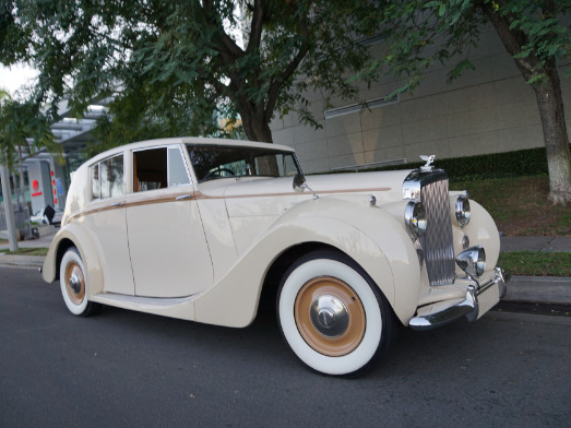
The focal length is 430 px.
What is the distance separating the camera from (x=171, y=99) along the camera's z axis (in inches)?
347

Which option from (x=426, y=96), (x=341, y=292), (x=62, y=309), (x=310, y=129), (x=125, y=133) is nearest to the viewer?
(x=341, y=292)

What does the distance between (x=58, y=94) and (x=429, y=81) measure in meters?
9.62

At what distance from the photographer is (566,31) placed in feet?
18.0

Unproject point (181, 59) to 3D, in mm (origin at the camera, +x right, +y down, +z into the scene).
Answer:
(-1553, -2319, 6423)

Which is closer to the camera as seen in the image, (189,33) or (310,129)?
(189,33)

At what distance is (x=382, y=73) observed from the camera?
1292 cm

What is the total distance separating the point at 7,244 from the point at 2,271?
9.08 metres

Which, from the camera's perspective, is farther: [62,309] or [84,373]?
[62,309]

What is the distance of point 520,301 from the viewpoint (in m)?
3.97

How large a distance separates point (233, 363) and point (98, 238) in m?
2.08

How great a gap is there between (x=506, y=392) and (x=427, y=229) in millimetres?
1064

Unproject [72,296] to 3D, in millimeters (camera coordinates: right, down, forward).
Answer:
(-2405, 931, 4886)

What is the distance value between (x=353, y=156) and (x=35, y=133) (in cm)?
933

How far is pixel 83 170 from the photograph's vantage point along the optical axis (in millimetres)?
4698

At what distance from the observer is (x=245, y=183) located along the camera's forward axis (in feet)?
11.1

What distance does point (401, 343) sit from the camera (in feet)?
10.3

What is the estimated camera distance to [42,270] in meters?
5.31

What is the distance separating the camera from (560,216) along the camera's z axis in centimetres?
708

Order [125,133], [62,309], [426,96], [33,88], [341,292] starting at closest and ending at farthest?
[341,292], [62,309], [33,88], [125,133], [426,96]

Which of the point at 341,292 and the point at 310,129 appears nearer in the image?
the point at 341,292

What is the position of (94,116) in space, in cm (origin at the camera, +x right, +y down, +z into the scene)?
(-1000, -512, 2255)

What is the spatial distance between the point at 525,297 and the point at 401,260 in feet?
7.74
